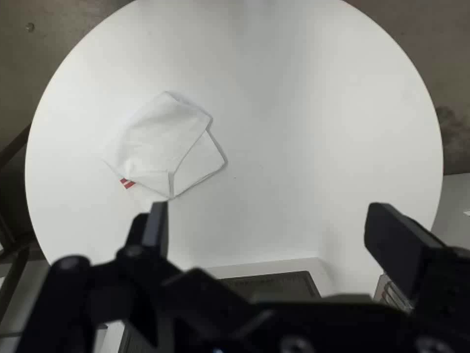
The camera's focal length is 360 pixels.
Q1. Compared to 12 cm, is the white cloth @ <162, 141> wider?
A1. Yes

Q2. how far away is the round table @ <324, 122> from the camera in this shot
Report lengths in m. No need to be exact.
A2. 0.68 m

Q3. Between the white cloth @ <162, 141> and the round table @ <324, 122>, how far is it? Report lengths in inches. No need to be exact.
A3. 12 in

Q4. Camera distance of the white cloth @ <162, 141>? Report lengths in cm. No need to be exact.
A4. 69 cm

